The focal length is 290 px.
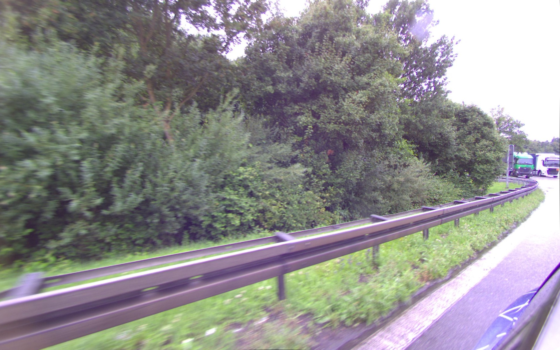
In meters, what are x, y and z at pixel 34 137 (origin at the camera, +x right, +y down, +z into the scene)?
(-3.76, -0.51, 4.50)

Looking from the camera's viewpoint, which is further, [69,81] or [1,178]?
[69,81]

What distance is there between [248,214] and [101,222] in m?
3.54

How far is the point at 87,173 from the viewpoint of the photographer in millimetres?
5278

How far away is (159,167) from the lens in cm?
669

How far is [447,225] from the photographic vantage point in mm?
7308

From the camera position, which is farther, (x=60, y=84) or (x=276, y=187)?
(x=276, y=187)

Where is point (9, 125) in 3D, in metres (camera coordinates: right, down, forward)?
(-4.19, -0.70, 4.56)

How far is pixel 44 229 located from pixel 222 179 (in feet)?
13.1

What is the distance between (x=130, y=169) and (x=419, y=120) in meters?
14.5

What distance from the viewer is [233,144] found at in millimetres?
8159

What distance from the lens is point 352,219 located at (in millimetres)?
12803

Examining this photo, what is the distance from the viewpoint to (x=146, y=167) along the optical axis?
638 centimetres

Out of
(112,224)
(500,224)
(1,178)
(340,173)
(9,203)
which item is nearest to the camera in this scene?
(1,178)

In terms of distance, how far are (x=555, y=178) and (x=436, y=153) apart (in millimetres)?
45703

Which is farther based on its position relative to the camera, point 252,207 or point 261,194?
point 261,194

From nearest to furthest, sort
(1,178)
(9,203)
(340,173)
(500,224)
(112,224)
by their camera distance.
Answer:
(1,178), (9,203), (112,224), (500,224), (340,173)

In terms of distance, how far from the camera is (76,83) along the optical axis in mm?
5334

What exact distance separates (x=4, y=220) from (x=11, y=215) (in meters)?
0.12

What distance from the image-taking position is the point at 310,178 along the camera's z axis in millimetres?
10408

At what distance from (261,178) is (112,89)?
15.4 feet

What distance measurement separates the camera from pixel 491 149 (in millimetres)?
20178

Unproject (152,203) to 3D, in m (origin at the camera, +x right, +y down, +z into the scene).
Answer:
(-2.61, 0.64, 6.14)
